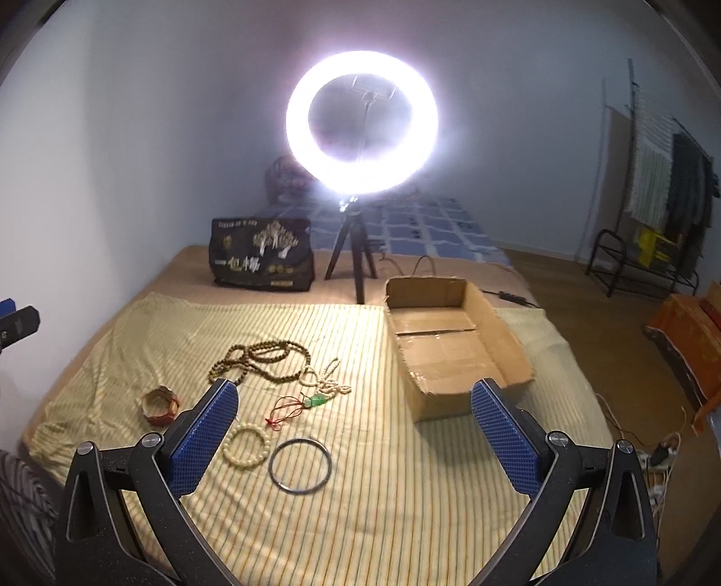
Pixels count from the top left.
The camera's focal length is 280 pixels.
**Question:** I'd like to know the distance between the surface at <548, 206> and the surface at <543, 379>. Report lengths in metres. Tell me briefly.
**Answer:** About 1.736 meters.

**Question:** Find the distance between the box at <451, 347> and the camera. Report lengths in metres. Tell me briefly.
**Answer:** Its depth is about 0.421 meters.

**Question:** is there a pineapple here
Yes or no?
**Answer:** No.

**Question:** How far do you reckon the surface at <567, 268> is from the surface at <290, 376> in metres? Tell me briefly.
**Answer:** Straight line: 2.014 meters.

